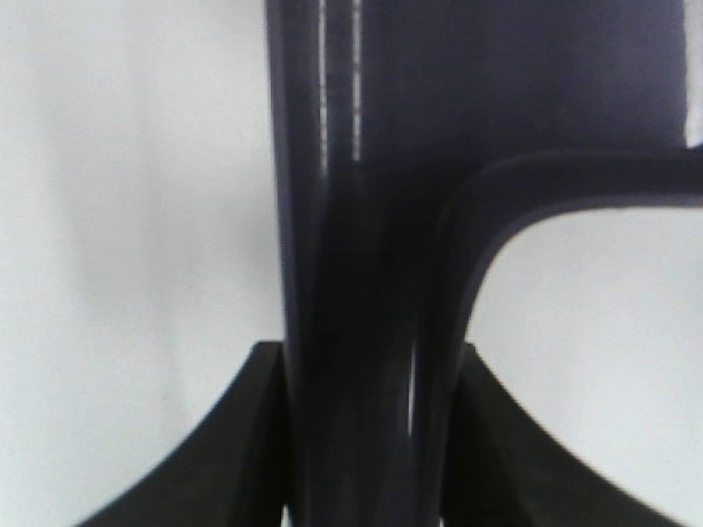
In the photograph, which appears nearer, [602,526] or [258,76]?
[602,526]

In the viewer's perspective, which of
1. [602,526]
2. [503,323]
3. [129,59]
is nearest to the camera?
[602,526]

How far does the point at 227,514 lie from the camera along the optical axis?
0.07 m

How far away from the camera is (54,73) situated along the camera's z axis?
15.8 cm

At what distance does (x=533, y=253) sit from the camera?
7.13 inches

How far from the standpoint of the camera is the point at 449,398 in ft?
0.33

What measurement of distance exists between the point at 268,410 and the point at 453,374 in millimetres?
30

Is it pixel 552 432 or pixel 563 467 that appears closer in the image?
pixel 563 467

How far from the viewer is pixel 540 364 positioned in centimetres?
19.4

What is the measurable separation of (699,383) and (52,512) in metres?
0.20

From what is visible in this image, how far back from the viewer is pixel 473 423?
3.55 inches

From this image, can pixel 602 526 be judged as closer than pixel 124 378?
Yes

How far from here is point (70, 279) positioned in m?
0.18

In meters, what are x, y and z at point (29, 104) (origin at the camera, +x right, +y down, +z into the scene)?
(-0.081, -0.040, 0.161)

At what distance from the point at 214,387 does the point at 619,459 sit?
127 mm

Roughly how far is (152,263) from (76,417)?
0.05 meters

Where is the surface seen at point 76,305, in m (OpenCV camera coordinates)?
(-0.076, 0.011, 0.181)

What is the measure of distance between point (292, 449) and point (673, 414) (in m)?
0.14

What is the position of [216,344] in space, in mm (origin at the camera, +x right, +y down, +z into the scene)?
(-38, 23, 186)

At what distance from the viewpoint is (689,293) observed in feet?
0.61

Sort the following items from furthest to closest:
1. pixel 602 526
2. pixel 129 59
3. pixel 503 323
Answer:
pixel 503 323
pixel 129 59
pixel 602 526

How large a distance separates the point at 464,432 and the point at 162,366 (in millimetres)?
117

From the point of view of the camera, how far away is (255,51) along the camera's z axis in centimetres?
15.8
